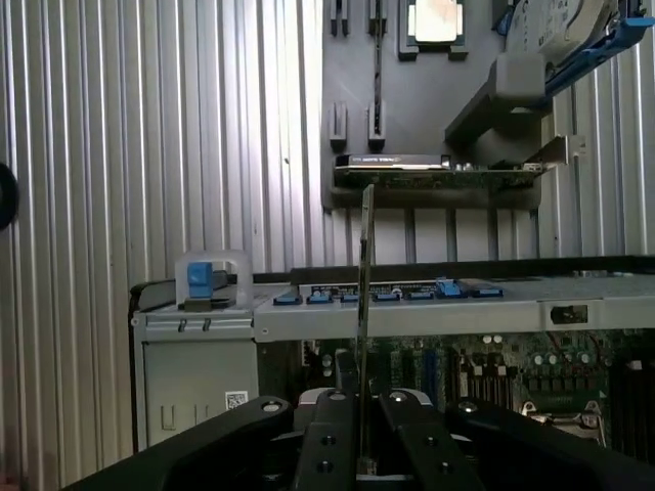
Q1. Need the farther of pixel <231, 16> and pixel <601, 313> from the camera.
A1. pixel <231, 16>

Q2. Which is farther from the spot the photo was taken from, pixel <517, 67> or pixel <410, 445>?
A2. The farther one is pixel <517, 67>.

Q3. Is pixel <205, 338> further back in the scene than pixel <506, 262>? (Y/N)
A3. N

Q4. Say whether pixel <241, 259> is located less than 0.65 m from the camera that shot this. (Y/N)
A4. Y

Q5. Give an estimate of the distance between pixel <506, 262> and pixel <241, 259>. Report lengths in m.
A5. That's roughly 0.25 m.

